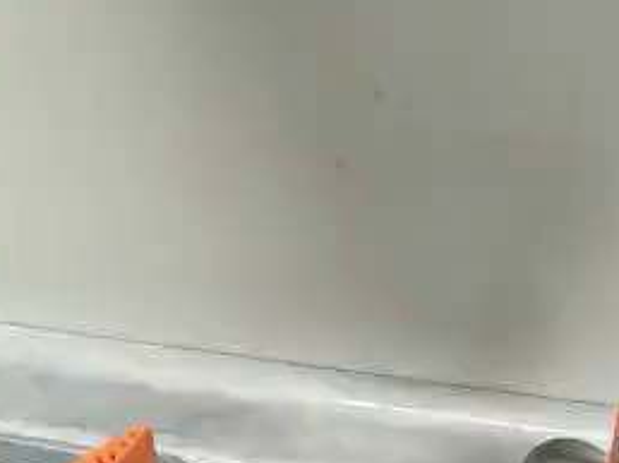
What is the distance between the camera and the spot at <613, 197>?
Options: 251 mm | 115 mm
251 mm
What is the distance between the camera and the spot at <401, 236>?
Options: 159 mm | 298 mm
298 mm
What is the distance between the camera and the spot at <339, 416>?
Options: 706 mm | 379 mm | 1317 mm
379 mm
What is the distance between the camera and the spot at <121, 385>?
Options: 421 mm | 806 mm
421 mm
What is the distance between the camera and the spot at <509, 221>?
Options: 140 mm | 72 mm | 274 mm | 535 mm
274 mm
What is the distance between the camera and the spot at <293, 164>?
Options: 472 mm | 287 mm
287 mm
